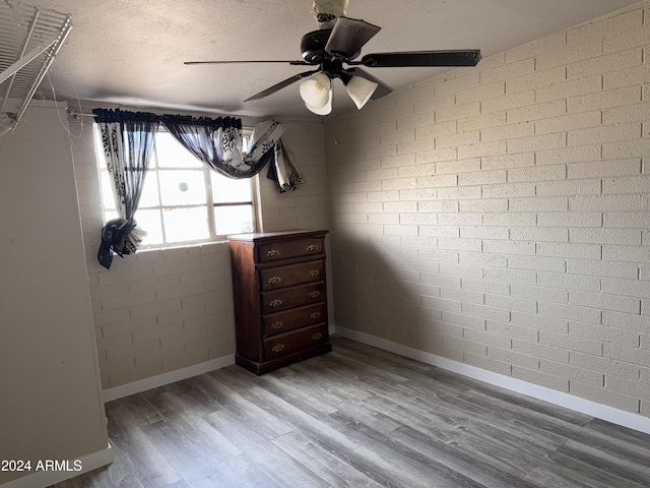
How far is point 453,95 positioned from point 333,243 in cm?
196

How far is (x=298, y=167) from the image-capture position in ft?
14.1

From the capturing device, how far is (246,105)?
12.0ft

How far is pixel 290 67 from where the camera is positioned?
2785mm

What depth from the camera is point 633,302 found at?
2.43 meters

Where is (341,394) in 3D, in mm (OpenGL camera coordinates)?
(124, -1113, -3188)

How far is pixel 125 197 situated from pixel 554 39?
10.3 feet

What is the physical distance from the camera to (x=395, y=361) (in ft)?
12.3

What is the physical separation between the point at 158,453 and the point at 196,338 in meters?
1.28

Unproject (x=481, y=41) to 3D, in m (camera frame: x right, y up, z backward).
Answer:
(0.95, 1.23, -2.61)

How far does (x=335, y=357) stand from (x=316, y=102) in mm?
2705

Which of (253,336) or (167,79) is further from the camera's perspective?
(253,336)

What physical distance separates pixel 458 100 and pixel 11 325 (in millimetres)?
3141

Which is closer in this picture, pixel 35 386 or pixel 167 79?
pixel 35 386

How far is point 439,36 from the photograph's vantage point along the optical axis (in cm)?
244

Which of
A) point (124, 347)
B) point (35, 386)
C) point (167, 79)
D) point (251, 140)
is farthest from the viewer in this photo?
point (251, 140)

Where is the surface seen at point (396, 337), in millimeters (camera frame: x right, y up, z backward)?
(655, -850, -3949)

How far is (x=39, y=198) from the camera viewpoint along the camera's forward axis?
225cm

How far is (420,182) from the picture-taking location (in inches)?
140

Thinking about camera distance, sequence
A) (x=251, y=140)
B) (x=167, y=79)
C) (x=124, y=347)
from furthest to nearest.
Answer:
(x=251, y=140)
(x=124, y=347)
(x=167, y=79)

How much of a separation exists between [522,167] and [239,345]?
108 inches

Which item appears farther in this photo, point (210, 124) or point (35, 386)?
point (210, 124)

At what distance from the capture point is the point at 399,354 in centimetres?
391
